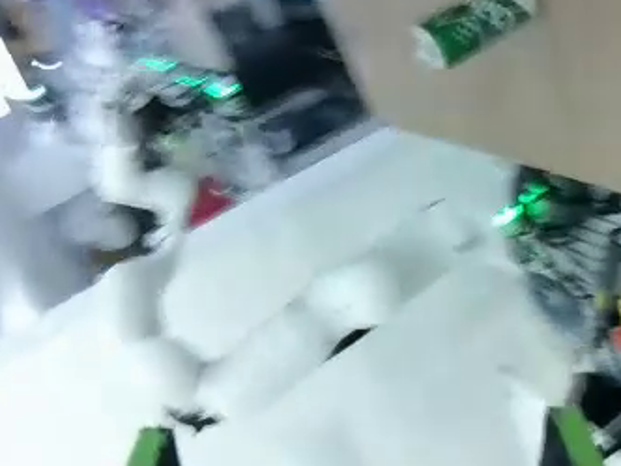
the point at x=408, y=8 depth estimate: 0.86 metres
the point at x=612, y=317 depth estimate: 0.95 metres
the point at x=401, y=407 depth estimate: 2.36 metres
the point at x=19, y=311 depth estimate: 3.82 metres
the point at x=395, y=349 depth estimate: 2.29 metres
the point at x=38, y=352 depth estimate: 1.89 metres
